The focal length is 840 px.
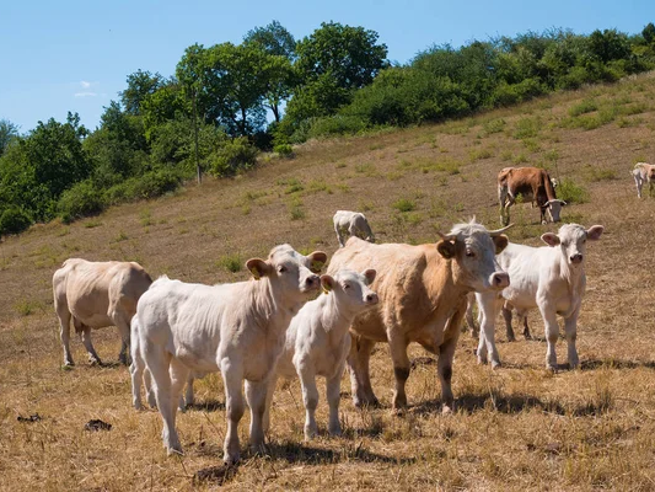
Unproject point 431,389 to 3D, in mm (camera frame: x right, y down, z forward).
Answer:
(1232, 1688, 9862)

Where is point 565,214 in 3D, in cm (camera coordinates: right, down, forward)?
(678, -89, 2382)

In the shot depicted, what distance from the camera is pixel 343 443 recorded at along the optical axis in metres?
7.69

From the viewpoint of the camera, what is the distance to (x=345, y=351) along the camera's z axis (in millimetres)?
8353

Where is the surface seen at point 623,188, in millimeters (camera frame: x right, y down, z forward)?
(9312, -1797, 26342)

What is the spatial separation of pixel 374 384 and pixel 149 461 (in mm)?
3886

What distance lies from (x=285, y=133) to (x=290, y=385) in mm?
66716

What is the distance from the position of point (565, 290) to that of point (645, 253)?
727cm

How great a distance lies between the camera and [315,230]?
91.9 ft

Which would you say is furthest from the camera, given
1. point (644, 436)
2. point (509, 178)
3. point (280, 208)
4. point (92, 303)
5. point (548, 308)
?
point (280, 208)

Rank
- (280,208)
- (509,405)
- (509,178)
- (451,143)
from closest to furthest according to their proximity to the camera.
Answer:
(509,405) < (509,178) < (280,208) < (451,143)

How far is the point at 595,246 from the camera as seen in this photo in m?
18.8

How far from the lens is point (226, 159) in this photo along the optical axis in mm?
53449

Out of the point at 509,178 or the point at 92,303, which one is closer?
the point at 92,303

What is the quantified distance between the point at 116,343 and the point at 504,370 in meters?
9.11

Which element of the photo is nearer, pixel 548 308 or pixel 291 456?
pixel 291 456

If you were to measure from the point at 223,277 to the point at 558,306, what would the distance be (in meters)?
13.1

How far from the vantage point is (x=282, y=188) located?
40390 millimetres

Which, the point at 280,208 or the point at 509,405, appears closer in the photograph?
the point at 509,405

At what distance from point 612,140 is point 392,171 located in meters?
9.74

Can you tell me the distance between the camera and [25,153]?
6500 centimetres

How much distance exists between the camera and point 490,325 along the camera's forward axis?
11104 mm

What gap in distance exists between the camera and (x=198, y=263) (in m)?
26.0
